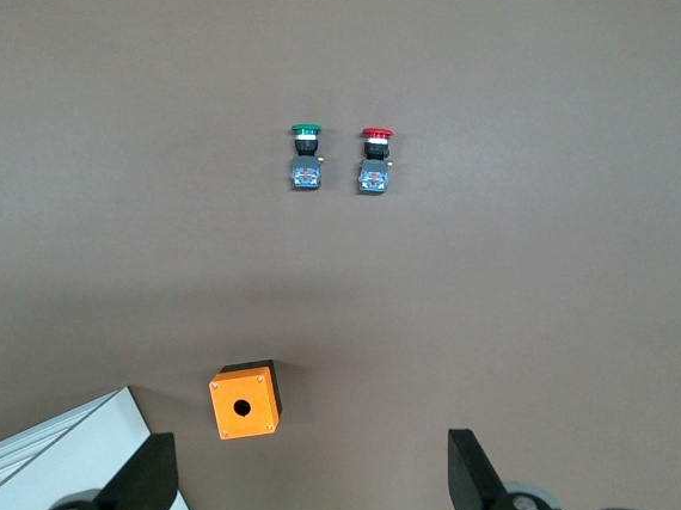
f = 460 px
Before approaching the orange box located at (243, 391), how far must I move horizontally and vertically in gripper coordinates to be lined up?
Left by 0.112 meters and down by 0.140 meters
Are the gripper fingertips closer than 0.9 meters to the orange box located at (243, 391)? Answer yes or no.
Yes
